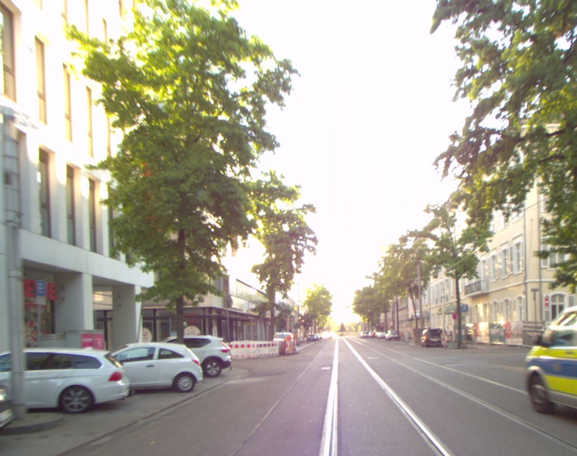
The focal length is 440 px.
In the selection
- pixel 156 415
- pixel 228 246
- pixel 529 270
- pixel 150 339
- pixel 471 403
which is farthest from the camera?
pixel 150 339

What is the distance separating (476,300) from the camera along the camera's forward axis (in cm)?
4267

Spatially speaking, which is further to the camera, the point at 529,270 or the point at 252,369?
the point at 529,270

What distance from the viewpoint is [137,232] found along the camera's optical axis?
14.8 meters

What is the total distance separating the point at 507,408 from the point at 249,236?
962cm

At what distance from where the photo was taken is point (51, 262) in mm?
14551

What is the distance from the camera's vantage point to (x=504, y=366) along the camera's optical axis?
17.6 metres

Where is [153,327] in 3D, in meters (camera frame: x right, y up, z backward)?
(-11.82, -8.82, -39.40)

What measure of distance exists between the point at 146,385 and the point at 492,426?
941cm

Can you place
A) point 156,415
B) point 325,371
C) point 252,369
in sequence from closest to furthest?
point 156,415 → point 325,371 → point 252,369

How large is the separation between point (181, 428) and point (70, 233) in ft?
34.6

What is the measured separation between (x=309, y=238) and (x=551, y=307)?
18.2m

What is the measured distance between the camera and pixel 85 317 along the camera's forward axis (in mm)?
15895

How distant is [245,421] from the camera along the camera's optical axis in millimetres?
8288

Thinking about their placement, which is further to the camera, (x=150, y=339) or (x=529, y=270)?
(x=150, y=339)

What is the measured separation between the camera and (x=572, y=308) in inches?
1170

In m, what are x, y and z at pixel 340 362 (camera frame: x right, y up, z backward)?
(2.87, -7.22, -23.11)

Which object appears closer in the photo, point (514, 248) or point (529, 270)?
point (529, 270)

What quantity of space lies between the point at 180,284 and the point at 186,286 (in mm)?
1449

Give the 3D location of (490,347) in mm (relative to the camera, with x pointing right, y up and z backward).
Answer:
(15371, -8868, -31482)

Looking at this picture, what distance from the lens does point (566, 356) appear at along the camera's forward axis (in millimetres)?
6392

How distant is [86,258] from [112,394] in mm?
7884

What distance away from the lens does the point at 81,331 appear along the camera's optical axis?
618 inches
